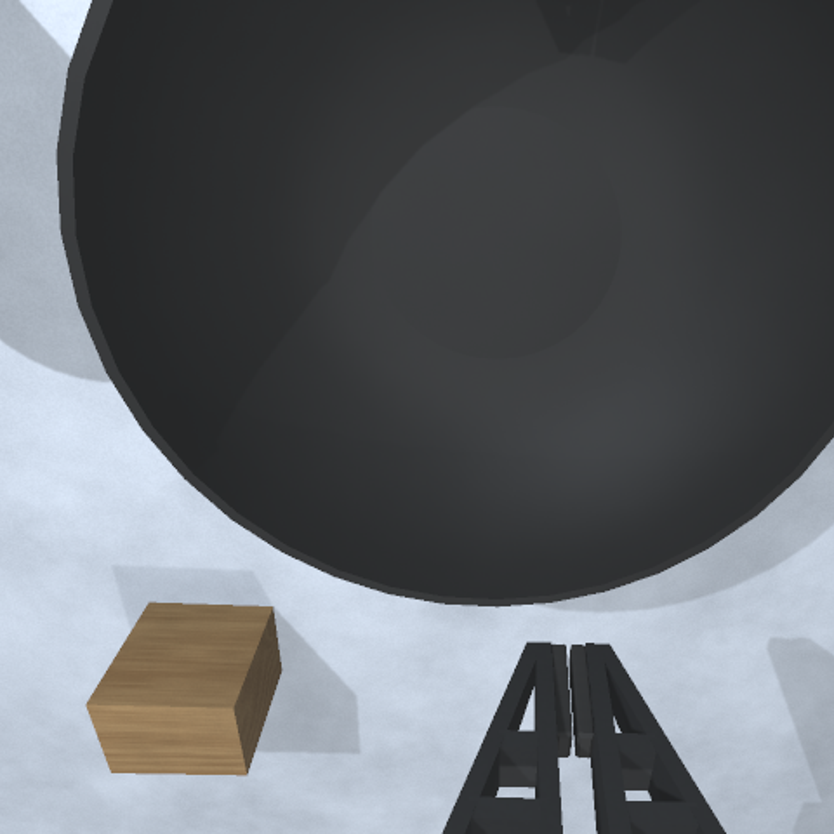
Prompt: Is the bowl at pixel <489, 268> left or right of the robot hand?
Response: Left

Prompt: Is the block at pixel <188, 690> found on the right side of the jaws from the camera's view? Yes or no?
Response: No

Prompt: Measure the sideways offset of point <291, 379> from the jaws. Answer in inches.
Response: Left 3 inches

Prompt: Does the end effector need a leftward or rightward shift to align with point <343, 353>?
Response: Left

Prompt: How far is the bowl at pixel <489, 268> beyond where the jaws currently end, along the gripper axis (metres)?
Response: About 0.12 metres

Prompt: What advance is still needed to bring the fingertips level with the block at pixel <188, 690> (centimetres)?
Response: About 8 centimetres

